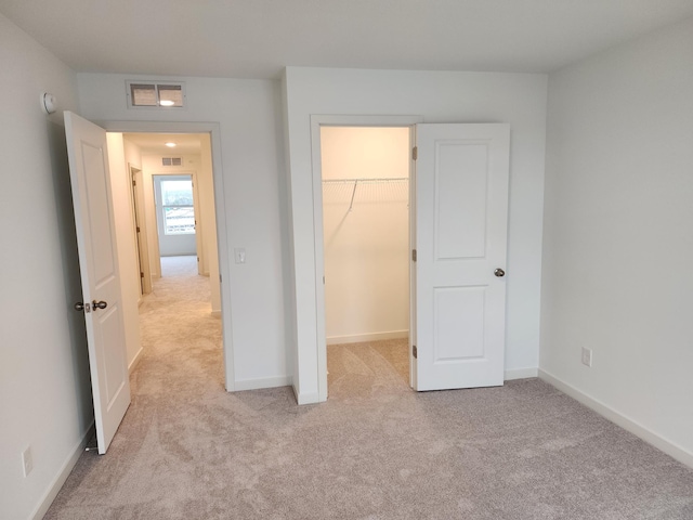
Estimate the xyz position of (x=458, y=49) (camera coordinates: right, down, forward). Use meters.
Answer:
(0.68, -1.27, 2.64)

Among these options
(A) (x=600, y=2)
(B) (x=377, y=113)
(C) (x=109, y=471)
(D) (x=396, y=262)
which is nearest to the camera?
(A) (x=600, y=2)

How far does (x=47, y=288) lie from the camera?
2271 mm

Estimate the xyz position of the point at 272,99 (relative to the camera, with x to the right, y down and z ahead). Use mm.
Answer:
(-540, -1170, 3174)

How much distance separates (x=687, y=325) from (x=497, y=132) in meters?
1.65

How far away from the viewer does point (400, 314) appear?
459cm

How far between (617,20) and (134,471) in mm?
3516

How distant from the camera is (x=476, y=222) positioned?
3186mm

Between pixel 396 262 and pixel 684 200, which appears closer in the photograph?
pixel 684 200

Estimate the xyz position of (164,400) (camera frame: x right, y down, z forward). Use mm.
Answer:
(-1372, 1055, 3281)

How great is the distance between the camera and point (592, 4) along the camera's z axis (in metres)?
2.06

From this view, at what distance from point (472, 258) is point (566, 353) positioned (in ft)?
3.29

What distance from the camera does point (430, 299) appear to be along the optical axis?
10.6 feet

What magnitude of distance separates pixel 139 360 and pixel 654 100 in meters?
4.42

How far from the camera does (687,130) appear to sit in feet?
7.46

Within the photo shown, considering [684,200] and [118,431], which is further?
[118,431]

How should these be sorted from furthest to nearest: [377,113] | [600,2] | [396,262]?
[396,262] > [377,113] > [600,2]

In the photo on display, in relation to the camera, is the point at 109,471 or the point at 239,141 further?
the point at 239,141

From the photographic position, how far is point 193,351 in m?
4.36

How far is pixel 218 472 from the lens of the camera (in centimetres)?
237

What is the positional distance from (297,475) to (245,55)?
2427 millimetres

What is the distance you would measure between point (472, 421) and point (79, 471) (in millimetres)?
2341

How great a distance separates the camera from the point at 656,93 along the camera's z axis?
2424mm
